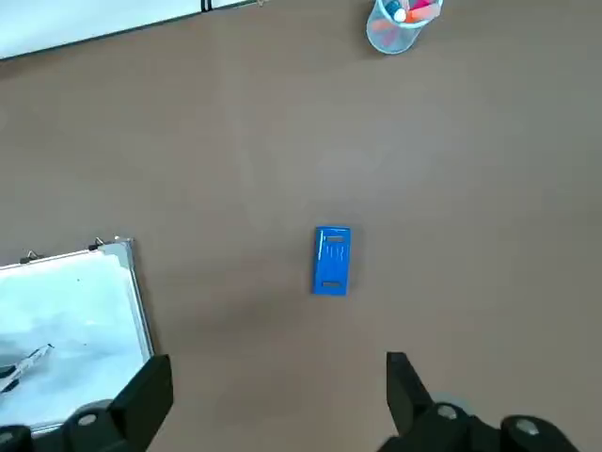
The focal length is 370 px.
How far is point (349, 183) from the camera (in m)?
0.595
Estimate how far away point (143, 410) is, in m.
0.115
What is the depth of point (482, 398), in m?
0.618
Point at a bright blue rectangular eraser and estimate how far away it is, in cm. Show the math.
Position in the image: (333, 239)
Edges: (330, 295), (333, 227)
Size in pixels = √((333 - 330)² + (295 - 227)²) = 68 px
True size ≈ 10.7 cm
Depth = focal length × true size / size in pixels = 370 × 10.7 / 68 = 58.2 cm
